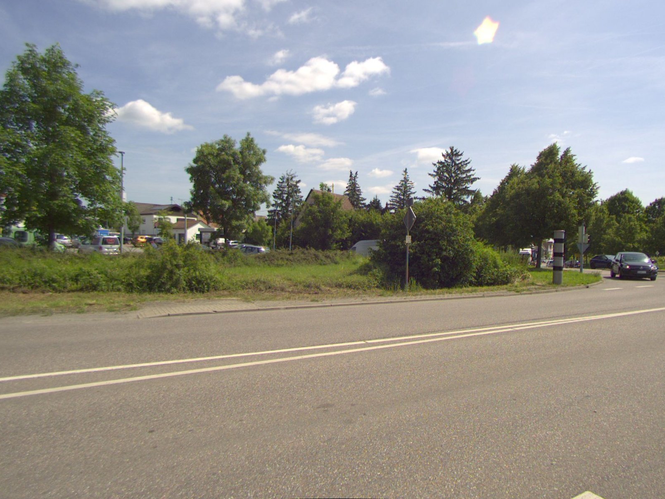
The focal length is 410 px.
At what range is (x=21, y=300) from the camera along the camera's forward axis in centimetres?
1118

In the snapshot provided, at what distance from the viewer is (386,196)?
240 ft

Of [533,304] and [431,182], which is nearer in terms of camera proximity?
[533,304]

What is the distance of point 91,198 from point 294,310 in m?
14.3

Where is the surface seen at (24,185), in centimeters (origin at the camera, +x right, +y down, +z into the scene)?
(-1229, -245, 1659)

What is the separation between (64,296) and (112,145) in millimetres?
11097

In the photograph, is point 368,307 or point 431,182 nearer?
point 368,307

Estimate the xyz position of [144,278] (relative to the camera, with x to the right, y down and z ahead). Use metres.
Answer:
(-6.37, 0.96, 13.99)

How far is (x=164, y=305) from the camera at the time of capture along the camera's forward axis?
9.65 m

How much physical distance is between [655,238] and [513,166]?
40.0 meters

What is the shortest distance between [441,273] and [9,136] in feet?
63.2

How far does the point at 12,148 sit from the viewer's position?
54.4ft

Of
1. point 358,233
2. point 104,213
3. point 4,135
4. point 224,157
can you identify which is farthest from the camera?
point 358,233

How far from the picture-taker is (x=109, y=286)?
13.4 m

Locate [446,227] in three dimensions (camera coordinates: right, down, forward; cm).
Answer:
(548, -103, 1961)

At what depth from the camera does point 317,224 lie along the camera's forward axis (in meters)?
38.3

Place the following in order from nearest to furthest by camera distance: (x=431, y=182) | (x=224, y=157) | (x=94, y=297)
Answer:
1. (x=94, y=297)
2. (x=224, y=157)
3. (x=431, y=182)

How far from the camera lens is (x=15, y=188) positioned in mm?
16927

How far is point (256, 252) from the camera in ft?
91.8

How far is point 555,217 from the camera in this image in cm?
3118

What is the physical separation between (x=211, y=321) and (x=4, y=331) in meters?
3.27

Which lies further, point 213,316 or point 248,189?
point 248,189

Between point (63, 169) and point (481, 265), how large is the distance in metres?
20.5
